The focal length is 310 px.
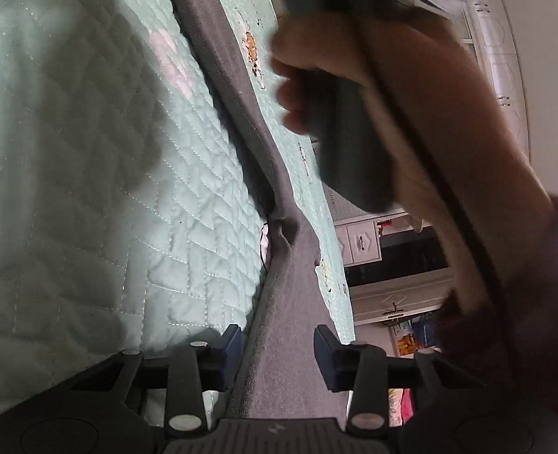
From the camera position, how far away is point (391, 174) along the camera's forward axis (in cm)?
12.8

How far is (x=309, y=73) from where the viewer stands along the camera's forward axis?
5.14 inches

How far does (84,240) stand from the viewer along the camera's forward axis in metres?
0.08

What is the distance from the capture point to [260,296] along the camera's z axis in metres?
0.24

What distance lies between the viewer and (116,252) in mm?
97

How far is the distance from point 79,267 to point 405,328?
338.6cm

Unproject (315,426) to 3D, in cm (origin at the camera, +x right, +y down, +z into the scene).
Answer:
(0.8, 4.4, 5.9)

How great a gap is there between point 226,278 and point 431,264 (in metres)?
4.13

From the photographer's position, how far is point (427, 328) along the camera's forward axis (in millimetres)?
2816

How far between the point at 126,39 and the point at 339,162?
0.12 metres

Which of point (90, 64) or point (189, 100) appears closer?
point (90, 64)

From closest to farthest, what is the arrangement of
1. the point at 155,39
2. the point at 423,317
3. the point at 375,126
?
the point at 375,126, the point at 155,39, the point at 423,317

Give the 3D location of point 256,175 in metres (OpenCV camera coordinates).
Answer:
(-0.022, -0.052, 0.307)

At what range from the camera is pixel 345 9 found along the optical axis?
0.09 m

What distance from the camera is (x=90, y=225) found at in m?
0.09

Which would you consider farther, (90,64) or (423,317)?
(423,317)

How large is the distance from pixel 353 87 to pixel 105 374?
0.13 meters

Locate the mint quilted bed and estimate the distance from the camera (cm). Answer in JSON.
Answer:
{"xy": [73, 182], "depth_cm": 8.2}
